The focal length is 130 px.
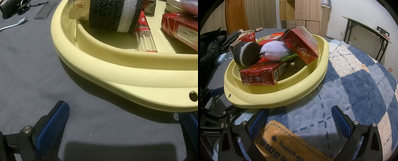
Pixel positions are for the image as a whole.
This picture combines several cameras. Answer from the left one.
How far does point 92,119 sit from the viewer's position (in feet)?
0.328

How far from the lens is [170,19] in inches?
4.32

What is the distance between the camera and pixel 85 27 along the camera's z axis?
12.4 centimetres

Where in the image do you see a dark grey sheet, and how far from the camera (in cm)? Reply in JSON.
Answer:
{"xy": [19, 63], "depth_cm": 13.6}

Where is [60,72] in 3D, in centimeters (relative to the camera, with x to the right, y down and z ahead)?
(-3.8, -0.7, 12.4)

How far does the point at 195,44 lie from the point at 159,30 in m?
0.058

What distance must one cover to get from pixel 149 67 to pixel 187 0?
0.277ft

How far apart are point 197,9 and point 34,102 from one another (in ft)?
0.597

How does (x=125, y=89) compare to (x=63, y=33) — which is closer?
(x=125, y=89)

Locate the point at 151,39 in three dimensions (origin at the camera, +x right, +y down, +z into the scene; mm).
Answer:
(54, -43, 122)

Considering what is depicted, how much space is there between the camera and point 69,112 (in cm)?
10.5

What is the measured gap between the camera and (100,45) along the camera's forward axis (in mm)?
100

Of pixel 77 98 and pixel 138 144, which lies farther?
pixel 77 98

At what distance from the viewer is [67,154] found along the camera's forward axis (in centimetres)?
8.9

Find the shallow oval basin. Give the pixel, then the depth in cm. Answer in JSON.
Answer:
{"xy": [145, 74], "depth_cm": 7.5}

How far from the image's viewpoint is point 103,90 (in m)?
0.109

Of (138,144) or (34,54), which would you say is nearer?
(138,144)

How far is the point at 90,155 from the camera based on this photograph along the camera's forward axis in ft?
0.285

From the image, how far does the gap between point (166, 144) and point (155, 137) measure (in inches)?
0.45
